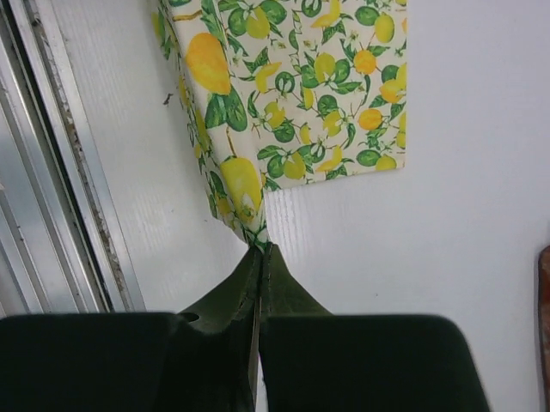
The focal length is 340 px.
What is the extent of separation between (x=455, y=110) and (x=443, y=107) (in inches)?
0.59

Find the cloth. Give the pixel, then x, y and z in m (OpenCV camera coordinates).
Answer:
(245, 184), at (-0.013, -0.010, 0.142)

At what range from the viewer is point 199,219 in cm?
32.5

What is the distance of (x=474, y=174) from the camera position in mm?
364

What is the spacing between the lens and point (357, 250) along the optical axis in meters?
0.359

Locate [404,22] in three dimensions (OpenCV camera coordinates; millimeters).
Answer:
(118, -171, 310)

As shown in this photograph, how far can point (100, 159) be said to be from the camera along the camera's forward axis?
11.82 inches

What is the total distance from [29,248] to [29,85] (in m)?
0.143

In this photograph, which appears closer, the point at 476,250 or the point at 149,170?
the point at 149,170

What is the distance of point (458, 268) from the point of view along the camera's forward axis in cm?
38.4

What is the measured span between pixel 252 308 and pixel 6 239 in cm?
32.0

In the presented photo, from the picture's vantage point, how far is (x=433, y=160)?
35.3cm

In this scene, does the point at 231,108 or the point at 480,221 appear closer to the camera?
the point at 231,108

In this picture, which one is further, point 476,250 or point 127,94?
point 476,250

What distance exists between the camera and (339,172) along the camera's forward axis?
0.336 meters

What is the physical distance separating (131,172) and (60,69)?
3.96 inches

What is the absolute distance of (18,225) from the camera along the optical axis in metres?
0.299

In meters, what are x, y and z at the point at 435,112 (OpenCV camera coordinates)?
(0.161, -0.097, 0.343)
